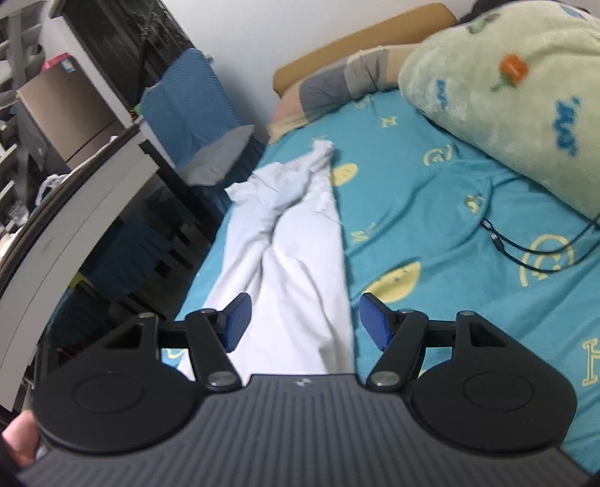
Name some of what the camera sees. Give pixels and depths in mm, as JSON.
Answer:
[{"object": "bed", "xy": [431, 209], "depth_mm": 338}, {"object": "pillow", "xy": [330, 86], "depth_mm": 730}, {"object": "garment", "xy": [296, 262], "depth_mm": 383}]

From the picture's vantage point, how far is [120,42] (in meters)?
1.214

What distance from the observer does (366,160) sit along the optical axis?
49.6 centimetres

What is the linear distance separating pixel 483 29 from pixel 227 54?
4.119 ft

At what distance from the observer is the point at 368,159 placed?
493mm

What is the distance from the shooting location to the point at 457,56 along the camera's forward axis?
29.4cm

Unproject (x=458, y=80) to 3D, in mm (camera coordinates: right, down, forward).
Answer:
(217, -220, 309)

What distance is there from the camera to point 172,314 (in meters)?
1.266

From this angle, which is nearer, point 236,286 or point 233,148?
point 236,286

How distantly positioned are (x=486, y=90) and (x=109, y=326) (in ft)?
6.802

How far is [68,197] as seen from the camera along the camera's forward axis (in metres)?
0.595

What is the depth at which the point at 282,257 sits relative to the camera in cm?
41.3

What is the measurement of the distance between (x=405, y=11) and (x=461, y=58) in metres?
0.797

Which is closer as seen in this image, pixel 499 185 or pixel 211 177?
pixel 499 185

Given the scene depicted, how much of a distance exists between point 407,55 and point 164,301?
1582mm

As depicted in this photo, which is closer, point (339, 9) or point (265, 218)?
point (265, 218)

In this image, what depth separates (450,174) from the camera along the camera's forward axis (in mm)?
365

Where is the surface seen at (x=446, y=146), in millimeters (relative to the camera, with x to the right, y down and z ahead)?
(234, -149, 408)
